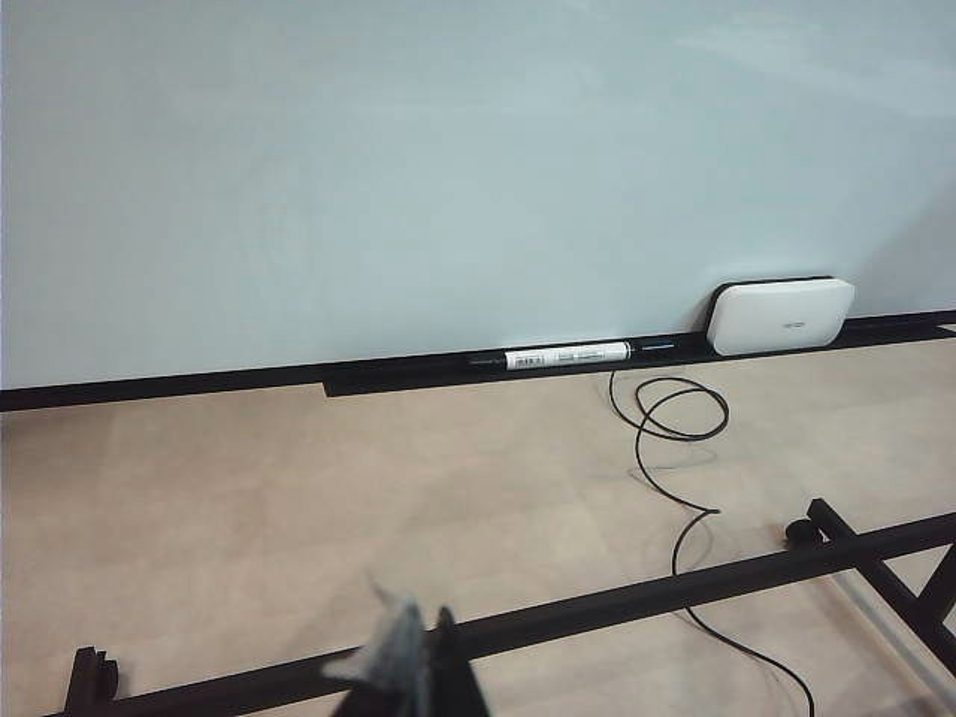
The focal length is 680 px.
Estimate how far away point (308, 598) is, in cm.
113.1
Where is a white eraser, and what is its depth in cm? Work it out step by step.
Pixel: (780, 314)
Opposite edges: (705, 321), (847, 311)
Size in pixels = sqrt((847 - 705)^2 + (321 - 311)^2) = 142 px
Real size: about 12.9 cm
Distance from the camera = focal length * real size / size in pixels = 680 * 12.9 / 142 = 61.8 cm
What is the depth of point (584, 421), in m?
1.590
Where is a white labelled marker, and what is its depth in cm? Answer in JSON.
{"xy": [565, 356], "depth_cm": 54.0}
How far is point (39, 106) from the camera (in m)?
0.359
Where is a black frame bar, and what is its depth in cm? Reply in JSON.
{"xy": [672, 590], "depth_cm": 79.5}
